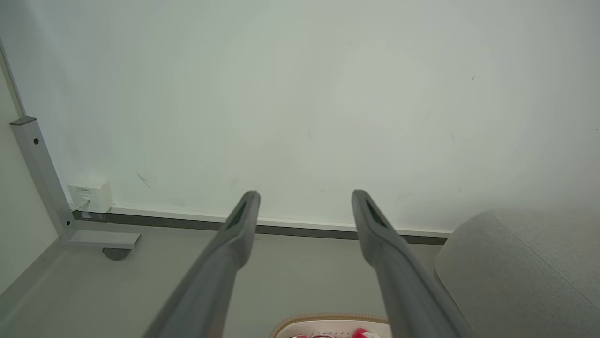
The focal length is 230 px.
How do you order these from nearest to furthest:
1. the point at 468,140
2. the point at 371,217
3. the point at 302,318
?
1. the point at 371,217
2. the point at 302,318
3. the point at 468,140

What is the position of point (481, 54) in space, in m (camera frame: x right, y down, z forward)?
(0.471, -0.324, 0.576)

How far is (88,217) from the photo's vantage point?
2.229 ft

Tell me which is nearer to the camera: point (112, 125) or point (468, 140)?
point (112, 125)

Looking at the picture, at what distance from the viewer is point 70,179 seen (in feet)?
2.127

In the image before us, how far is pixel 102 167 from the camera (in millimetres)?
651

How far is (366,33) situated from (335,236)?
64.3cm

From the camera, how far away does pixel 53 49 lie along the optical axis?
19.56 inches

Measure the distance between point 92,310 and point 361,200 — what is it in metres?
0.727

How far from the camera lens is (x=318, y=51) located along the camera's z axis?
1.801 feet

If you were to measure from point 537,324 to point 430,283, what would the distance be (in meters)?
0.561

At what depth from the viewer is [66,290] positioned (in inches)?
20.95

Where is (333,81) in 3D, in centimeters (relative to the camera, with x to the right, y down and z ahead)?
(8.4, -25.0, 58.6)

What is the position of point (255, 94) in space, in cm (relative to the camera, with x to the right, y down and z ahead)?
(-11.7, -21.7, 58.7)

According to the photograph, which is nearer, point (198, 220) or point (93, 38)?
point (93, 38)

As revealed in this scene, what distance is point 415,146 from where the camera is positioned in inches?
27.49

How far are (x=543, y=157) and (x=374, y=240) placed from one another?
1.054 metres

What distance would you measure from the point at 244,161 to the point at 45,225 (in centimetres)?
50.8

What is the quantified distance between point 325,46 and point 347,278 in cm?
65.9

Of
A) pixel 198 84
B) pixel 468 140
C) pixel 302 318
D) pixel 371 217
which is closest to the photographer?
pixel 371 217

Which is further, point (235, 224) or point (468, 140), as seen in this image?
point (468, 140)

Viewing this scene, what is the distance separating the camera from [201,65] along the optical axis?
21.40 inches

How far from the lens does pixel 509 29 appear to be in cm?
54.9
